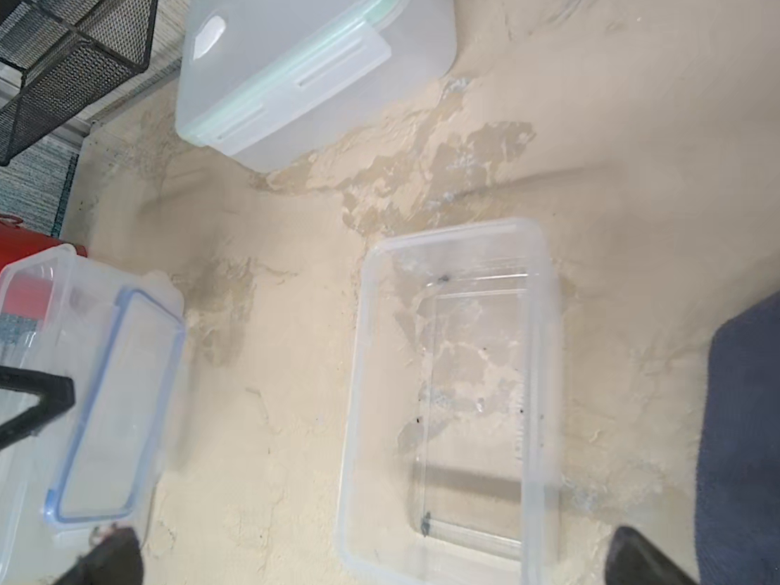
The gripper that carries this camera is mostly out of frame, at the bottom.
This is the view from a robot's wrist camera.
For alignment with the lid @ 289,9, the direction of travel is left.
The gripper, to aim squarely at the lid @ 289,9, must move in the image up.
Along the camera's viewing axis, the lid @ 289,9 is 27.7 cm out.
